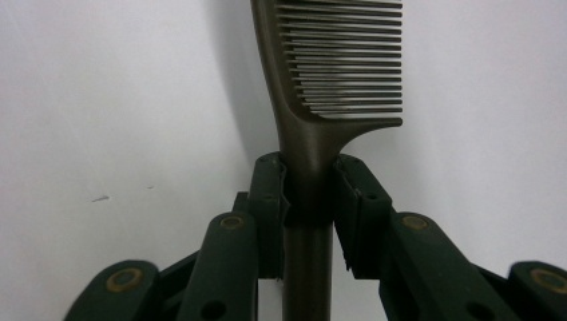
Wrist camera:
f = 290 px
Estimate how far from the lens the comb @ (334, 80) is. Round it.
9 centimetres

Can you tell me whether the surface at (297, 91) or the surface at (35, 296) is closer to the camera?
the surface at (297, 91)

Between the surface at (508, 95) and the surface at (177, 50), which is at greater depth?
the surface at (508, 95)

